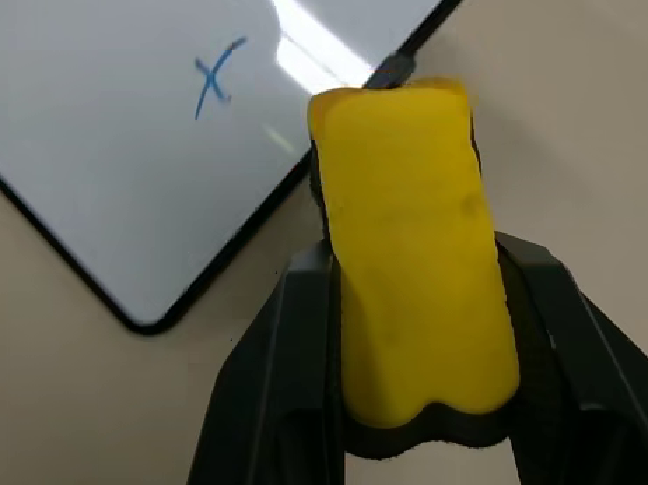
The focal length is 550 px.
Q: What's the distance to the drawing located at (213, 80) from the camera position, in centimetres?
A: Depth: 20.8 centimetres.
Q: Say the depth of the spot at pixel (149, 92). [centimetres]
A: 21.3 centimetres or so.
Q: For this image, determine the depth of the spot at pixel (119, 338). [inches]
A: That's 8.2 inches.
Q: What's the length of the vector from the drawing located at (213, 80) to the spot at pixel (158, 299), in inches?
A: Close to 3.3 inches.
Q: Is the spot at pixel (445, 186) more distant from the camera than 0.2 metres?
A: no
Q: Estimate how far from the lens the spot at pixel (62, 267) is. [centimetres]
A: Its depth is about 21.7 centimetres.
